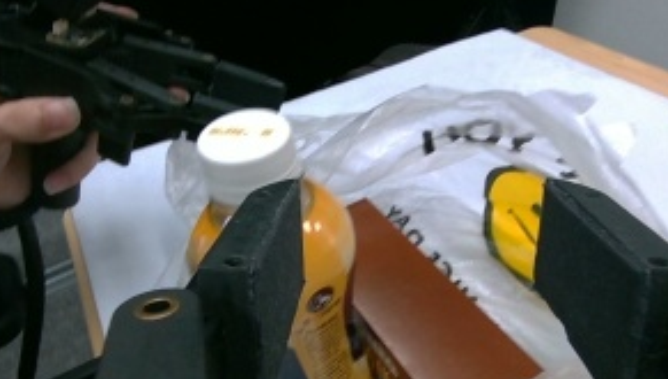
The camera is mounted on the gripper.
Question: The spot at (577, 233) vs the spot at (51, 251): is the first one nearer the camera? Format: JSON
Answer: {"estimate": true}

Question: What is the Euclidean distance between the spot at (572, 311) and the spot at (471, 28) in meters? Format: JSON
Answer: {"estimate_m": 1.582}

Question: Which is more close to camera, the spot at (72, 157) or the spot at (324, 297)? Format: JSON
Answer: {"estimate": "spot at (324, 297)"}

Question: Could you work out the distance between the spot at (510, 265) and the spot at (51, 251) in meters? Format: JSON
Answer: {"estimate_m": 1.388}

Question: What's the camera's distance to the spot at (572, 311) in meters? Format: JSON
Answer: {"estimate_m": 0.085}

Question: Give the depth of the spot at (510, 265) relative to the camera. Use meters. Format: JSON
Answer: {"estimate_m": 0.304}

